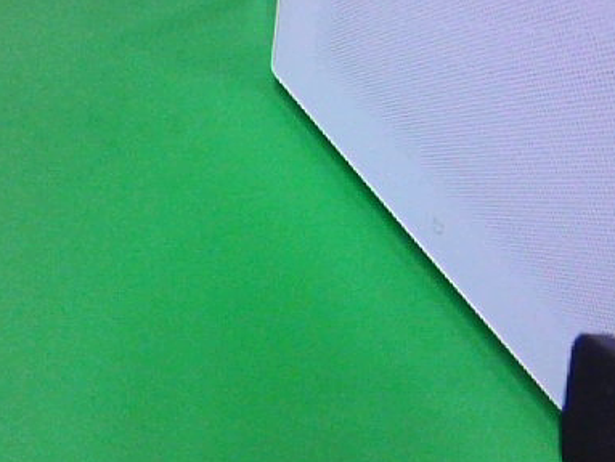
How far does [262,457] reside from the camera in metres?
0.376

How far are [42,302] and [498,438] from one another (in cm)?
24.1

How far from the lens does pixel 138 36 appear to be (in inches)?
22.19

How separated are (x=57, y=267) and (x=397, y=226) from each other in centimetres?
19.6

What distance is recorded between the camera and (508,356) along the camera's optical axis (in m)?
0.422

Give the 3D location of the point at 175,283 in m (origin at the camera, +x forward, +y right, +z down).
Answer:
(0.432, -0.072, 0.029)

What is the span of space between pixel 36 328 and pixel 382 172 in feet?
0.686

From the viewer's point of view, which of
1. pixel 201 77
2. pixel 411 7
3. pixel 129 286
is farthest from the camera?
pixel 201 77

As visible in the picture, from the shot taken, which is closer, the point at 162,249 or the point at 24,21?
the point at 162,249

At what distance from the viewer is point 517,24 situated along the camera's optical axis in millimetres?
328

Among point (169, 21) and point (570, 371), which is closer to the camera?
point (570, 371)

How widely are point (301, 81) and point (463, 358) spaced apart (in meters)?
0.203

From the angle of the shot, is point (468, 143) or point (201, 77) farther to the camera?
point (201, 77)

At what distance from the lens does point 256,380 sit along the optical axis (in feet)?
1.311

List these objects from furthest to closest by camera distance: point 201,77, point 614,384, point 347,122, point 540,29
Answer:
point 201,77 > point 347,122 > point 540,29 > point 614,384

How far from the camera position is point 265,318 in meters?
0.423

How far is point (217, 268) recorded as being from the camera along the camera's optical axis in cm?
44.1

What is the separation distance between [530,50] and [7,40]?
15.07 inches

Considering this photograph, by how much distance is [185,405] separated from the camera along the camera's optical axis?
38.8cm

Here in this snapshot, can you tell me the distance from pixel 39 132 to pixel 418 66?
9.80 inches

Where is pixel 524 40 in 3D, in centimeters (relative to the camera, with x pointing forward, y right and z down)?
(32.8, 8.8, -7.8)

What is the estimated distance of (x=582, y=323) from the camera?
361 mm

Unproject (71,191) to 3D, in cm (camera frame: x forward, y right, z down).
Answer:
(46.7, -14.2, -2.3)
